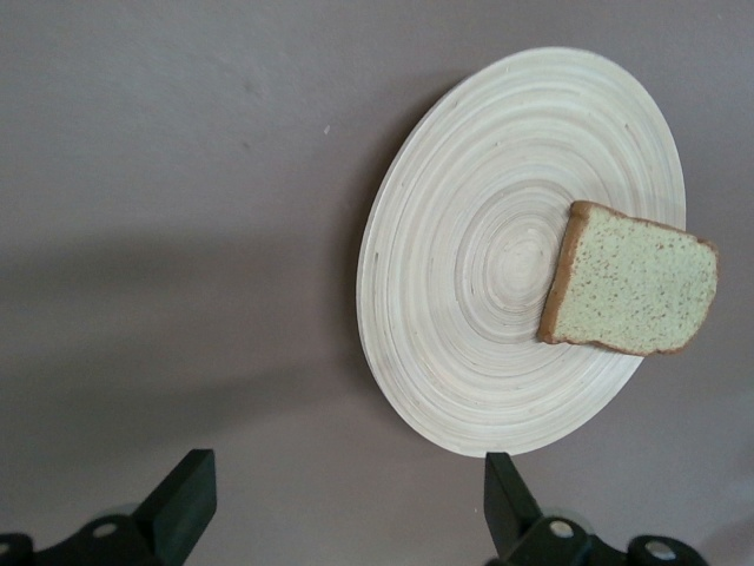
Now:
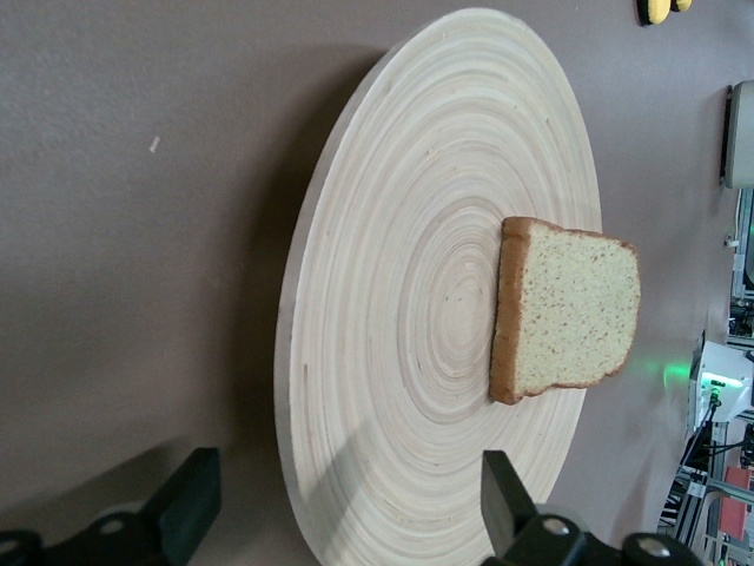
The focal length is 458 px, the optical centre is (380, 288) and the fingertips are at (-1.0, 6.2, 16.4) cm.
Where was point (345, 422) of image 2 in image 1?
[403, 301]
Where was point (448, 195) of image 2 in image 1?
[515, 175]
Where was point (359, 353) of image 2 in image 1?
[422, 264]
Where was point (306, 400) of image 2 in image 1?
[374, 273]
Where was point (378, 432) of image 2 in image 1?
[429, 320]
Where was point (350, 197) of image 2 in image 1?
[423, 166]
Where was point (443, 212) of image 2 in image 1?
[510, 187]
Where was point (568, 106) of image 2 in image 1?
[650, 115]
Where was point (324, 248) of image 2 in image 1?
[399, 193]
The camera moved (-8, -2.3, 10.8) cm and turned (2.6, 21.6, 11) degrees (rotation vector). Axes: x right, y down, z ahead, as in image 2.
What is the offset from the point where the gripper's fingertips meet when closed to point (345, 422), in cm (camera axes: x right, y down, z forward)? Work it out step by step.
In image 1: (403, 301)
Lens distortion: small
Corrected for the turn = (403, 301) rotated by (-2.6, -21.6, -11) degrees = (230, 336)
Shift in x = 230 − 345 = -115 px
Pixels from centre = 230 − 380 = -150 px
Depth = (focal length × move right − pixels from centre × move ahead) / shift = (458 × (-8) − (-150) × 10.8) / (-115) = (-3664 − (-1620)) / (-115) = -2044 / (-115) = 17.8 cm
Right of the camera = (x − centre x) × depth / focal length = (345 − 380) × 17.8 / 458 = -1.4 cm
Down from the camera = (y − centre y) × depth / focal length = (422 − 288) × 17.8 / 458 = 5.2 cm
Offset = (right, down, depth) − fingertips = (-1.4, 5.2, 17.8) − (-1.0, 6.2, 16.4) = (-0.4, -1.0, 1.4) cm
If I closed now, would that point be between the fingertips? maybe
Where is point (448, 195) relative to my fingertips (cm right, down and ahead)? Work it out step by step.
In image 1: (515, 175)
Lens distortion: small
Corrected for the turn = (515, 175) rotated by (-2.6, -21.6, -11) degrees = (318, 193)
Shift in x = 318 − 448 = -130 px
Pixels from centre = 318 − 380 = -62 px
Depth = (focal length × move right − pixels from centre × move ahead) / shift = (458 × (-8) − (-62) × 10.8) / (-130) = (-3664 − (-669.6)) / (-130) = -2994.4 / (-130) = 23.0 cm
Right of the camera = (x − centre x) × depth / focal length = (448 − 380) × 23.0 / 458 = 3.4 cm
Down from the camera = (y − centre y) × depth / focal length = (195 − 288) × 23.0 / 458 = -4.7 cm
Offset = (right, down, depth) − fingertips = (3.4, -4.7, 23.0) − (-1.0, 6.2, 16.4) = (4.4, -10.9, 6.6) cm
If I closed now, would that point be between the fingertips? no
